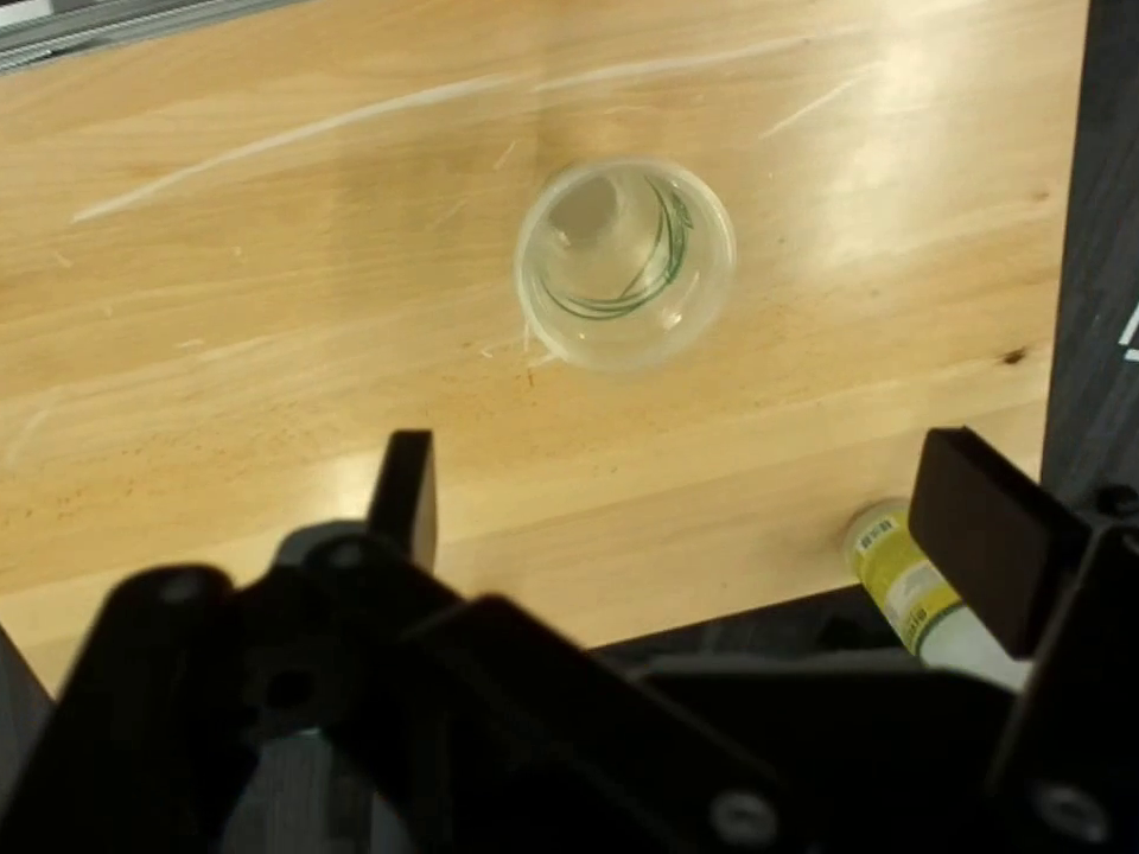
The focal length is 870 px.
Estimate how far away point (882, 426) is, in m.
0.569
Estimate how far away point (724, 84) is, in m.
0.465
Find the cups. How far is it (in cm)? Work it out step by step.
Position in the image: (625, 267)
Endpoints: (514, 265), (735, 265)
Size in the image = 735 − 514 = 221 px
Physical size ≈ 11.9 cm
Depth = focal length × physical size ÷ size in the image = 870 × 11.9 ÷ 221 = 46.8 cm
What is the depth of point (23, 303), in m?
0.480
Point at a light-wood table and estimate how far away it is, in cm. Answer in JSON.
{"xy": [246, 298], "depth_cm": 48.9}
